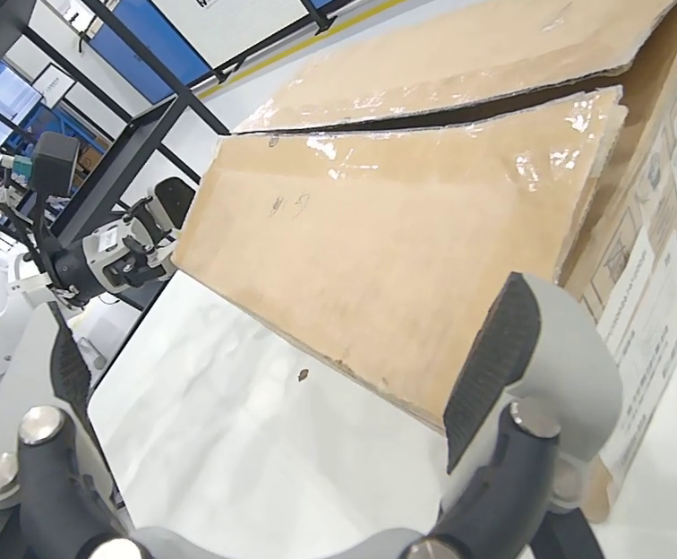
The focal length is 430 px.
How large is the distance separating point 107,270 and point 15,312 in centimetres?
8.5

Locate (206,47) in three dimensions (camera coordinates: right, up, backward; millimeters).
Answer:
(-1116, 1859, -3393)

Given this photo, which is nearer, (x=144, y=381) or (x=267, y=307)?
(x=267, y=307)

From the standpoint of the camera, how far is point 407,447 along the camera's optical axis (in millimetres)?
328

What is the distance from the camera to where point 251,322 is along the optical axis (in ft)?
1.718

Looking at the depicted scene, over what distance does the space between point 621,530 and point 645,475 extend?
0.032 meters

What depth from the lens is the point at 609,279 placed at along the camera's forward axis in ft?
0.557

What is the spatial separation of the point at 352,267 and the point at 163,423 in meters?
0.420

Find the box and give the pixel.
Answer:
(451, 216)

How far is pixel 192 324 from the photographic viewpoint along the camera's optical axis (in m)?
0.603

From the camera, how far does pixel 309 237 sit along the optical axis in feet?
0.798

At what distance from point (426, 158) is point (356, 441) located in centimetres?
25.2

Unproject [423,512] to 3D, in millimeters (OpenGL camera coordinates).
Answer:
(52, -158, -298)

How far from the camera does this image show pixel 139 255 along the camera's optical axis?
1.216ft

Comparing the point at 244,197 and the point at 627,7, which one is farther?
the point at 244,197

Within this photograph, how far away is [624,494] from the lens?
250 millimetres

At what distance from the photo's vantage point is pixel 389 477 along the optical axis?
1.065ft

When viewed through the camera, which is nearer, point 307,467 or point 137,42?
point 307,467
